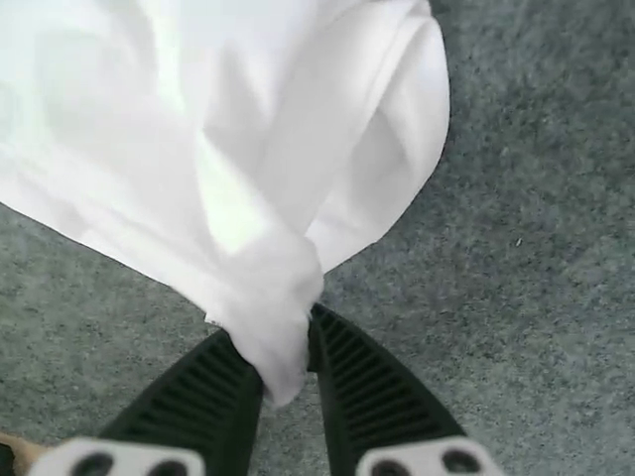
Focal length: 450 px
Taking depth into account, pixel (594, 131) and pixel (125, 314) are 8 inches apart.
In camera coordinates, pixel (125, 314) has a depth of 8 inches.
The range from the camera to pixel (309, 411) is 9 inches.
Pixel (568, 84) is at a depth of 7 inches.
The depth of pixel (594, 131) minus the depth of pixel (337, 391) comes out to 3 inches.
